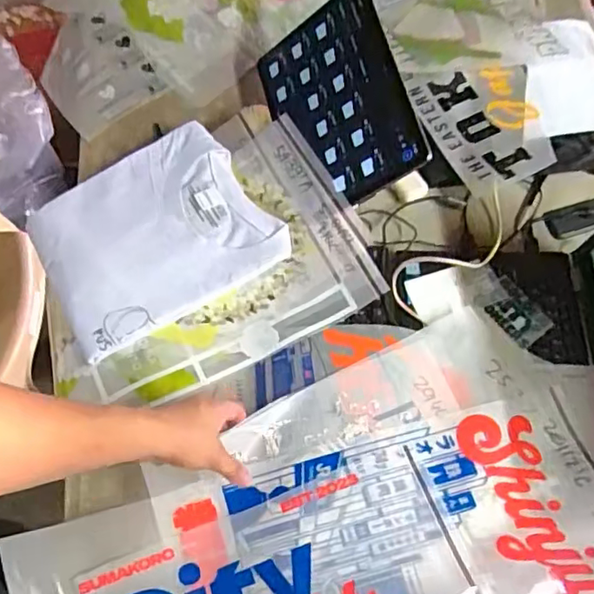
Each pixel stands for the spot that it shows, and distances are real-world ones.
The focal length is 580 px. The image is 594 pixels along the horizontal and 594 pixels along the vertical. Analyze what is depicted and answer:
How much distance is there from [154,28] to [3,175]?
567 mm

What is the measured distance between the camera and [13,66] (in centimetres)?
107.4

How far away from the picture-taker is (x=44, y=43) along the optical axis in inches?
49.50

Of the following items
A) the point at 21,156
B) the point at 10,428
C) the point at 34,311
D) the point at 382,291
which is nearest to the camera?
the point at 10,428

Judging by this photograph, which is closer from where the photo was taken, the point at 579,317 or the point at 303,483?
the point at 303,483

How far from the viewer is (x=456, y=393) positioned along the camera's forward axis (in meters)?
0.632

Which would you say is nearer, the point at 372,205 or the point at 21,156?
the point at 372,205

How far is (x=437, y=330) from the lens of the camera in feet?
2.191

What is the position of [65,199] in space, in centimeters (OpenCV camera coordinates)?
(-28.1, -11.7, 70.3)

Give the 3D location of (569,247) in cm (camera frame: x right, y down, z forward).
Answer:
(34.3, -6.1, 75.4)

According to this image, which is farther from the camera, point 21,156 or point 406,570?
point 21,156

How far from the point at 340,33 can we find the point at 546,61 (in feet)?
1.025

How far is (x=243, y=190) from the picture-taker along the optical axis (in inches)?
29.08

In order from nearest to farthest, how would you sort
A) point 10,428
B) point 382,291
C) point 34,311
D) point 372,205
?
point 10,428 → point 382,291 → point 372,205 → point 34,311

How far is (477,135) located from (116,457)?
0.604m

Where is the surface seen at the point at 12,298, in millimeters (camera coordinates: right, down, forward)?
(-536, 4, 1078)

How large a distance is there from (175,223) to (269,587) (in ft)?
1.368

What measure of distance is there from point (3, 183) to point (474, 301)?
1.039 metres

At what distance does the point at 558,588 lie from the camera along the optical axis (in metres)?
0.501

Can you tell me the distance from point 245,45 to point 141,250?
37.0 cm

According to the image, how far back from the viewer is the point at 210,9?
886mm

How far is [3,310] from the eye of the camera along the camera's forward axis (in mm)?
1080

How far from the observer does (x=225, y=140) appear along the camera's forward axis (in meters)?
0.756
